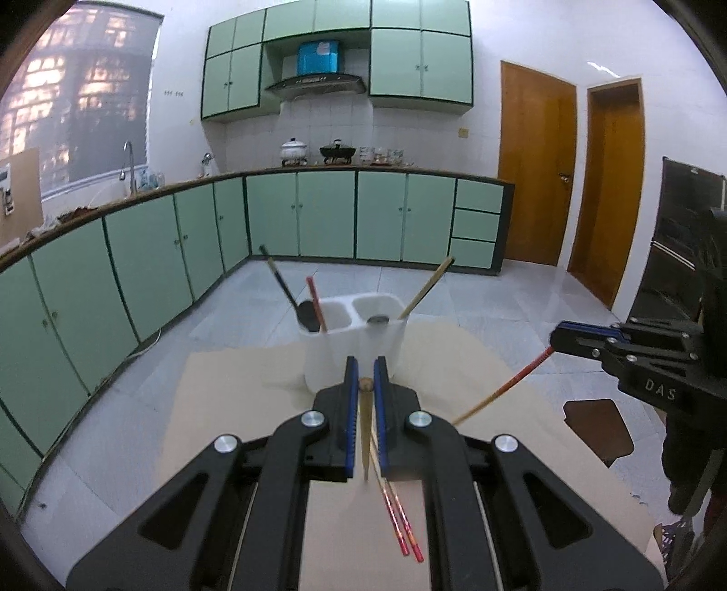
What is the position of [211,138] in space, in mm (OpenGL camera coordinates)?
(-1496, 1558, -2090)

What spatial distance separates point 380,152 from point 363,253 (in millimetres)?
843

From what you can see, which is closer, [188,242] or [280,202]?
[188,242]

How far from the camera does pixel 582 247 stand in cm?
222.8

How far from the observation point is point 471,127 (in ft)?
6.743

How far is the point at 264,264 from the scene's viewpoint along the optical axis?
2253 millimetres

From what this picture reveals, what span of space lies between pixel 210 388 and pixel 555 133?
3137 millimetres

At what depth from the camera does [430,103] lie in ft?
5.786

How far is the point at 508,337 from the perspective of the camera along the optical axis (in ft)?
4.555

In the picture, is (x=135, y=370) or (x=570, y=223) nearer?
(x=135, y=370)

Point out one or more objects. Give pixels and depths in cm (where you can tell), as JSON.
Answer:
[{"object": "tan table", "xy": [236, 400], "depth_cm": 36.8}, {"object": "white two-compartment holder", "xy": [355, 339], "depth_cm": 35.8}, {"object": "plain wooden chopstick", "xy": [365, 437]}]

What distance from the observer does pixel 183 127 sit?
1661 millimetres

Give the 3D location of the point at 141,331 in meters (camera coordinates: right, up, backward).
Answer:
(-1.172, -0.174, -1.110)

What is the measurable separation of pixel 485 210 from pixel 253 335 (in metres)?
1.786

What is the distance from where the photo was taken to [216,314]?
4.960 ft

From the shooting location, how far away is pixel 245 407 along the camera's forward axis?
1.177 ft

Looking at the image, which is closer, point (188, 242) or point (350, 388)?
point (350, 388)

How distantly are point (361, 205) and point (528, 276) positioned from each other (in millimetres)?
1580
